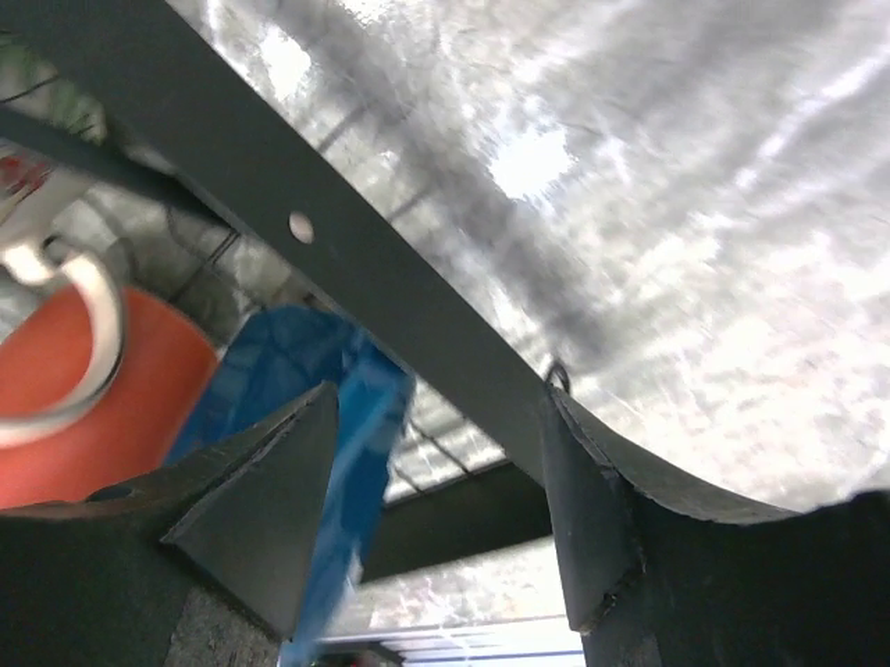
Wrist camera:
Is the pale curved handle positioned less than 0.07 metres from the arm's fingertips? Yes or no?

no

